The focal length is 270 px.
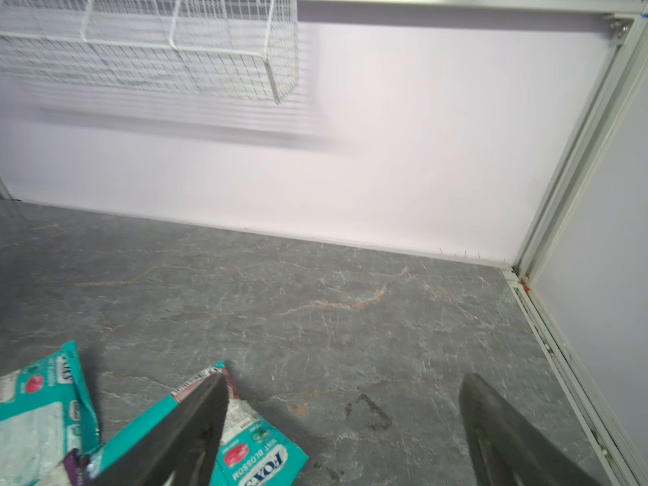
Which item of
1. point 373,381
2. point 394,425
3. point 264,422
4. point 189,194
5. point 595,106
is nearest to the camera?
point 264,422

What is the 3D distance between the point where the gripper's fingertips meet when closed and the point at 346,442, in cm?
22.9

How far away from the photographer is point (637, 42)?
0.316 m

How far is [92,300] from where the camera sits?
429 millimetres

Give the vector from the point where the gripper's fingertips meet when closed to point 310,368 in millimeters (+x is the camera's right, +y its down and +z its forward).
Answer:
(-21, 96, 245)

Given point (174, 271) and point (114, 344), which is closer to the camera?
point (114, 344)

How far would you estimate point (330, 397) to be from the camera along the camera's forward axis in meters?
0.312

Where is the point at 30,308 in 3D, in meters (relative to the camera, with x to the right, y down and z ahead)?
(-0.410, 0.086, 0.418)

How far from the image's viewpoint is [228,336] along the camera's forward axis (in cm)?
37.7

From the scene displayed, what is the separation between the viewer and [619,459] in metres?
0.272

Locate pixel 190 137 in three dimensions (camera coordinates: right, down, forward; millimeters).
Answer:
(-257, -193, 546)

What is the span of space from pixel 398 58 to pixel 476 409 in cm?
45.4

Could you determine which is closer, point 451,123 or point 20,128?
point 451,123

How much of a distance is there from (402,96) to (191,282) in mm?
444

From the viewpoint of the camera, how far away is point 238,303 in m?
0.426

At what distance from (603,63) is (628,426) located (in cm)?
45.0

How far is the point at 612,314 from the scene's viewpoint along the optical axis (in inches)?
13.53

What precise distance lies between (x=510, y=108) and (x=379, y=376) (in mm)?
423

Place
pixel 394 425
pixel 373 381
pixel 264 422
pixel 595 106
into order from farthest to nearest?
1. pixel 595 106
2. pixel 373 381
3. pixel 394 425
4. pixel 264 422

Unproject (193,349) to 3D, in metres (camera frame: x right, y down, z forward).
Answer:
(-0.164, 0.126, 0.363)

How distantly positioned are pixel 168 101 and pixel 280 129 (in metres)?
0.216

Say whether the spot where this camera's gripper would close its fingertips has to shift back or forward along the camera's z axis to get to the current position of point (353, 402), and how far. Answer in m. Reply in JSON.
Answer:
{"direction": "forward", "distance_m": 0.212}

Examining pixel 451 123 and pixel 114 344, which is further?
pixel 451 123

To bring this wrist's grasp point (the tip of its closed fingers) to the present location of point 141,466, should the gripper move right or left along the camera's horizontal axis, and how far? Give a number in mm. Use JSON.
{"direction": "left", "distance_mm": 48}

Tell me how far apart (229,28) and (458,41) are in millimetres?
348

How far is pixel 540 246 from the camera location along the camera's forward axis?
18.86 inches

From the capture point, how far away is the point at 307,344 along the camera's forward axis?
36.7 cm
